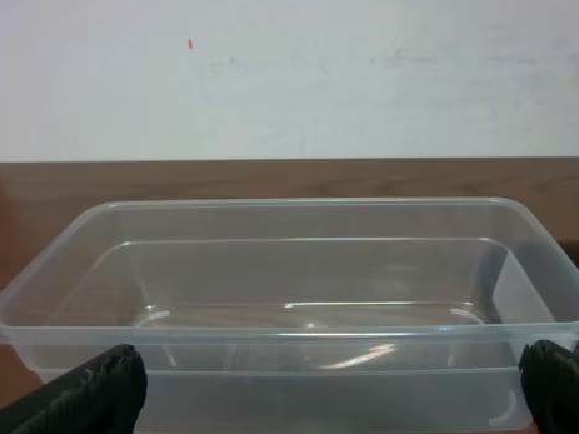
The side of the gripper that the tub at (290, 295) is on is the left.
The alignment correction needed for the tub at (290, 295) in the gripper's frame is 3 cm left and 13 cm down.
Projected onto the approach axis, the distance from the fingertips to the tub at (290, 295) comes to 21 cm.
